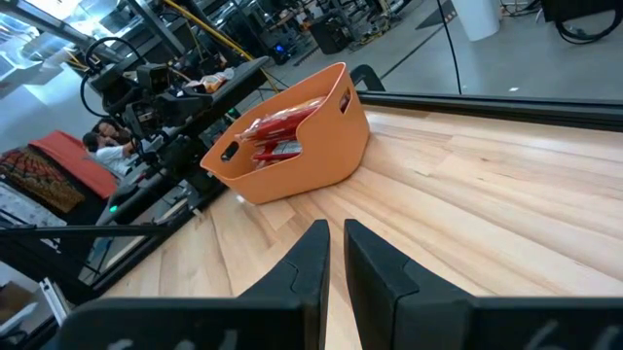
distance camera the spot at column 391, row 67
3025 millimeters
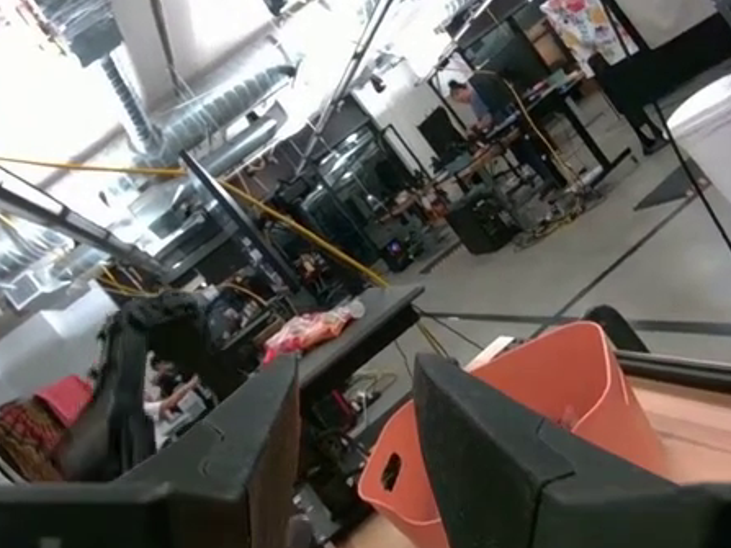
distance camera the spot at column 339, row 368
1055 millimeters
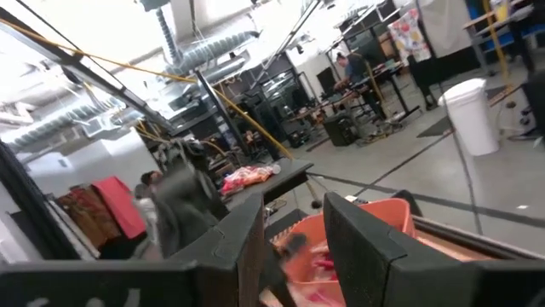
distance camera the spot at column 335, row 26
5049 millimeters
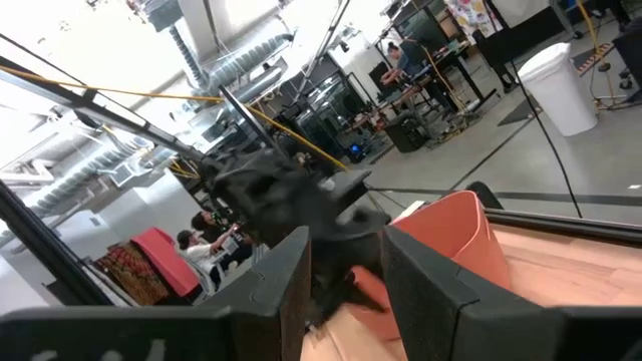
distance camera the spot at column 87, row 241
4315 millimeters
